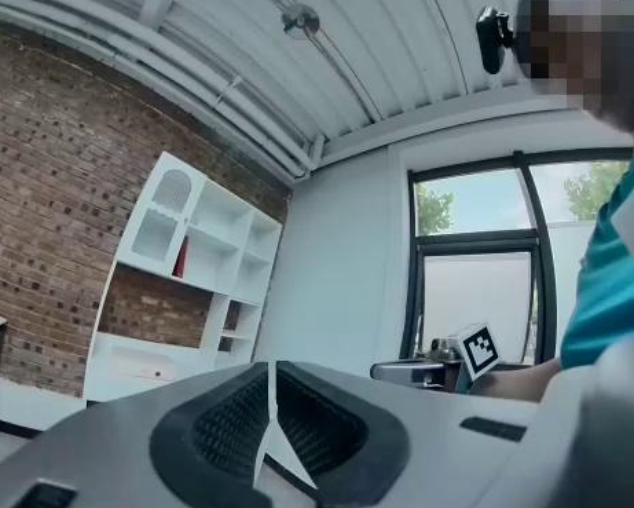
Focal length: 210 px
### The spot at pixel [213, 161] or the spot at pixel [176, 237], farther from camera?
The spot at pixel [213, 161].

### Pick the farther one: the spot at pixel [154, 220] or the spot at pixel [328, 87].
The spot at pixel [328, 87].

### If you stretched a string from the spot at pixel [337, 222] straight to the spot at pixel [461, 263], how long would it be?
1.01 m.

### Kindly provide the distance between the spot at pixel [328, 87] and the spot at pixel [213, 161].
1.12 m.

